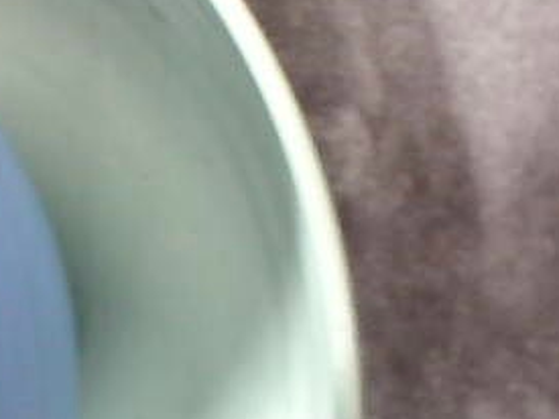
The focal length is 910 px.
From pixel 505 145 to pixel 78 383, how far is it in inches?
3.29

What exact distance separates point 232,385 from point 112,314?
0.026 metres

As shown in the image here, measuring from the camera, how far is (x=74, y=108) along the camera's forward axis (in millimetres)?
165

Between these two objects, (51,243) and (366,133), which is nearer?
(366,133)

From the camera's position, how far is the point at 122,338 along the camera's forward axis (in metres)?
0.160

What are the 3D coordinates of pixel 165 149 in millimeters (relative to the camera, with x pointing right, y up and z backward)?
(-19, 10, -157)

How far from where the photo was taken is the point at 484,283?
0.437 ft

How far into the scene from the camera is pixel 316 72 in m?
0.147

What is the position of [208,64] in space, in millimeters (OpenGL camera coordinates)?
(-11, 23, -148)

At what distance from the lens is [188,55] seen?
151mm

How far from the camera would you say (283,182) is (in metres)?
0.141

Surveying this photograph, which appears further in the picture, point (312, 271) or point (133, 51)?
point (133, 51)

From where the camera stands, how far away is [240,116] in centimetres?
14.6

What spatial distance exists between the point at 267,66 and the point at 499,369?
5.6cm

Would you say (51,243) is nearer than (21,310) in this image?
No

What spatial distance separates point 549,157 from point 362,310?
0.121 feet

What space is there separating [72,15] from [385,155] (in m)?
0.061

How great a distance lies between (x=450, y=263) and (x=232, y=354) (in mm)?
39

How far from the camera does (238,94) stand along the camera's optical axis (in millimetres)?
144

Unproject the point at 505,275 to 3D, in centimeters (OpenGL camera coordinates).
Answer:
(3.3, -1.0, -13.2)

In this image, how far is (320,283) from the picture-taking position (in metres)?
0.135
